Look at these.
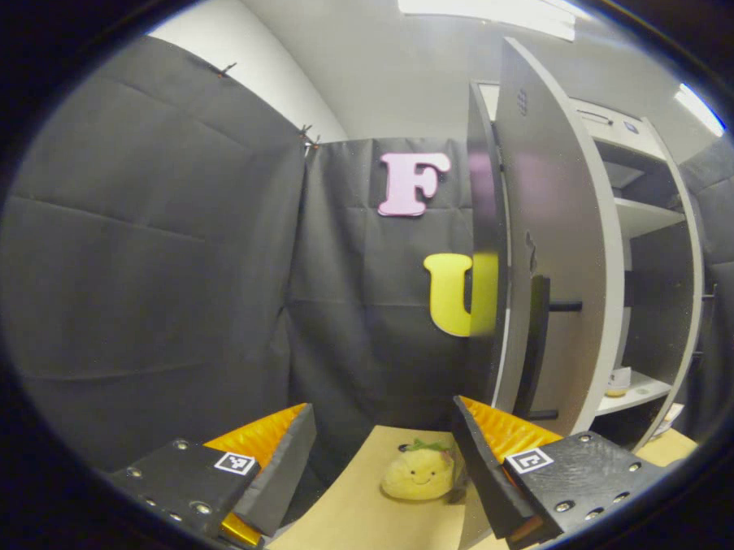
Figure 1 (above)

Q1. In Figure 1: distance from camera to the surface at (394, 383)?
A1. 93.0 centimetres.

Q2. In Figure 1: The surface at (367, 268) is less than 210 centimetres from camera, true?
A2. Yes.

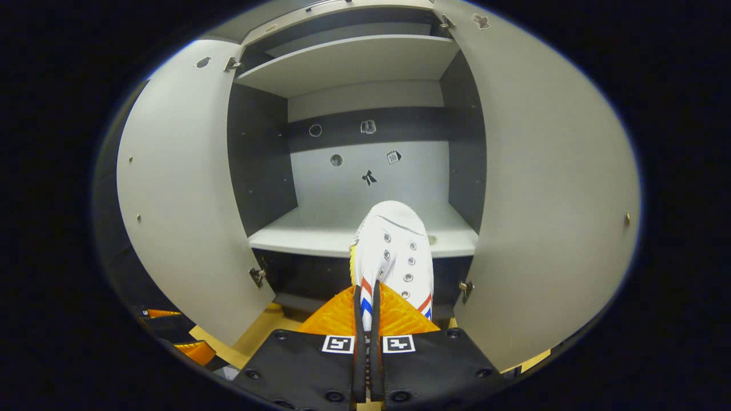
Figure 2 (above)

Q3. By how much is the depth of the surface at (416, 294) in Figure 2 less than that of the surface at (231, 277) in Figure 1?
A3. 61.1 centimetres.

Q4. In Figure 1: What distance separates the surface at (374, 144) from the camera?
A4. 111.9 centimetres.

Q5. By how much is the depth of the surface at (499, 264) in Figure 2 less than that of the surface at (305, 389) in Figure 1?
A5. 78.6 centimetres.

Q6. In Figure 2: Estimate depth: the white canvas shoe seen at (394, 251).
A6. 16.4 centimetres.

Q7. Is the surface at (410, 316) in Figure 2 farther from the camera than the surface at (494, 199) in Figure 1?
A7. No.

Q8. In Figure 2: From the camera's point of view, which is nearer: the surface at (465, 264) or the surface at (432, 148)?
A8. The surface at (465, 264).

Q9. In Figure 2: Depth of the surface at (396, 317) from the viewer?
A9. 9.2 centimetres.

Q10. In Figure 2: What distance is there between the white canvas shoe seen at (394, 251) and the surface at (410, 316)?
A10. 7.8 centimetres.

